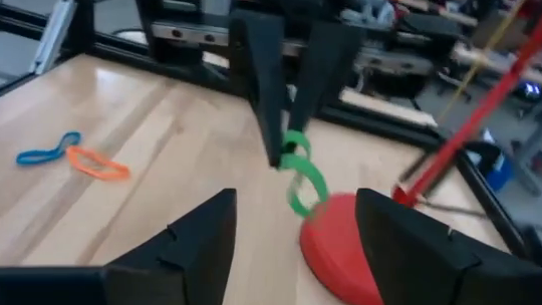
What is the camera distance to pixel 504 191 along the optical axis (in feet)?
7.455

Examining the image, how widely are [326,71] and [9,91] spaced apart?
469 millimetres

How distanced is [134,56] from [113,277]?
61.0cm

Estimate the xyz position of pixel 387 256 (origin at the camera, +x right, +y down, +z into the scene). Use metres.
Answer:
(0.030, 0.027, 0.085)

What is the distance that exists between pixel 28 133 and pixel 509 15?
248.5cm

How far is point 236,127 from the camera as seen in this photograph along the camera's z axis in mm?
507

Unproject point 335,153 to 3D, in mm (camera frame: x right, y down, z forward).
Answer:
(104, 1, 527)

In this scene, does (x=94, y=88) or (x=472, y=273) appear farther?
(x=94, y=88)

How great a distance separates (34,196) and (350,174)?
0.395 meters

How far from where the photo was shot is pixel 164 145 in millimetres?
428

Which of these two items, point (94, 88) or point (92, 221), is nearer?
point (92, 221)

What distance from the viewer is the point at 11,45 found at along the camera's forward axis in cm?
208.6

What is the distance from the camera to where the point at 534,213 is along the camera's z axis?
2.142m

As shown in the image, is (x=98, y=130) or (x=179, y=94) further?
(x=179, y=94)

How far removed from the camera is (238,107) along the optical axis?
561 millimetres

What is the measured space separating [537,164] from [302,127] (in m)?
3.213

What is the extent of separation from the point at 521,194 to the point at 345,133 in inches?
93.87

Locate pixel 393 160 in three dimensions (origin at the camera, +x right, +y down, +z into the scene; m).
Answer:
(0.209, 0.013, 0.558)

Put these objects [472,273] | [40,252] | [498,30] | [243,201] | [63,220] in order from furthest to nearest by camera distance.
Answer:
[498,30], [243,201], [63,220], [40,252], [472,273]

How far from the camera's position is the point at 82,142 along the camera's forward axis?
0.389 metres

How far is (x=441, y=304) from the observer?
6.5 cm

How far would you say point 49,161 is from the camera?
35.4 centimetres

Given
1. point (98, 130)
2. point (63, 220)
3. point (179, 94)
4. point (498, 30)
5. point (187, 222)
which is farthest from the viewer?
point (498, 30)
